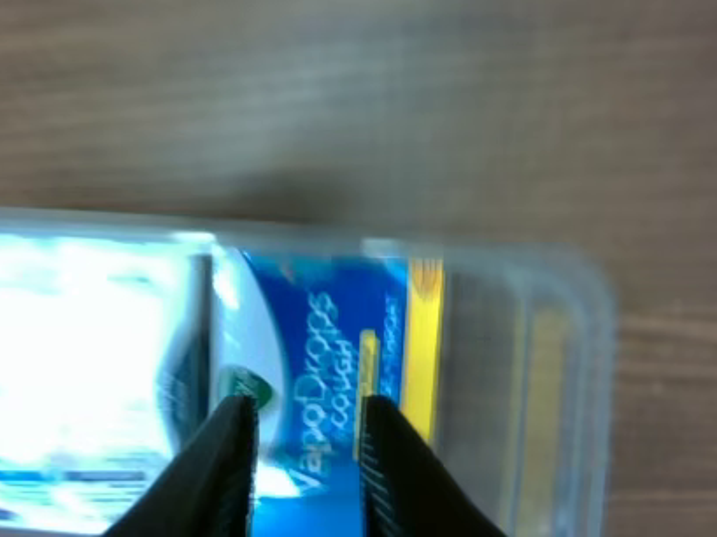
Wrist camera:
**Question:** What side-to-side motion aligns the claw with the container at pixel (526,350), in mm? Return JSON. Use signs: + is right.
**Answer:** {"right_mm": 93}

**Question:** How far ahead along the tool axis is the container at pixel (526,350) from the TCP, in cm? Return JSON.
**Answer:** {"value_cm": 11.9}

